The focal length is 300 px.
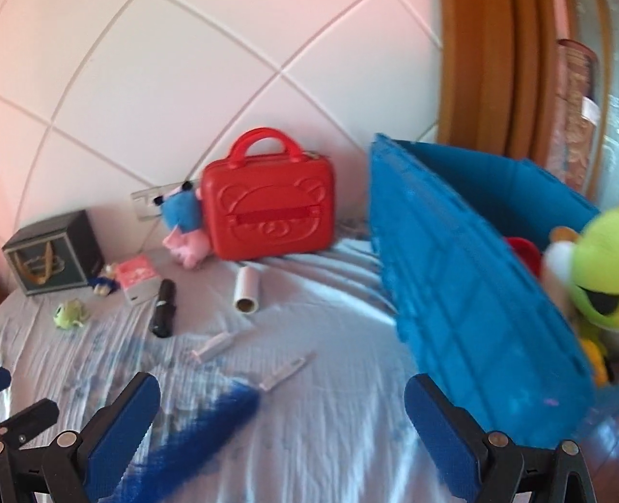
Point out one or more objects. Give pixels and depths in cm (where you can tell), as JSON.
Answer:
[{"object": "green frog plush", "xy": [617, 277]}, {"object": "blue plastic crate", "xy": [472, 297], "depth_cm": 21.2}]

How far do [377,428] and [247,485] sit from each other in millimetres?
191

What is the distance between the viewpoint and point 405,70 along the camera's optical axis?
66.8 cm

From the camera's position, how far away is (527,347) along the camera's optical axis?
143 mm

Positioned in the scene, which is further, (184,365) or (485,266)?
(184,365)

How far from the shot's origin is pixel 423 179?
0.330m

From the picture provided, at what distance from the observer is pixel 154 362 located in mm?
433

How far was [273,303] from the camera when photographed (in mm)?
560

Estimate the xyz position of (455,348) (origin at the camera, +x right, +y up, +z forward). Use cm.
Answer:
(13.5, -8.4, 23.8)

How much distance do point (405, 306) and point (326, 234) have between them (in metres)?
0.323

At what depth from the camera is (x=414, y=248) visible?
343mm

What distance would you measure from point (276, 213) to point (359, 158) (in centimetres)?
31.7

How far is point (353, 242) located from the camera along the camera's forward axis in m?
0.706

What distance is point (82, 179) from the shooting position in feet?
1.887

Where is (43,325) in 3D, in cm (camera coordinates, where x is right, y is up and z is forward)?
(-61.3, -15.2, 46.7)

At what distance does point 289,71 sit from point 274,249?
1.410 ft

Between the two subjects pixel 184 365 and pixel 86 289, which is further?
pixel 86 289

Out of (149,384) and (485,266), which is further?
(485,266)
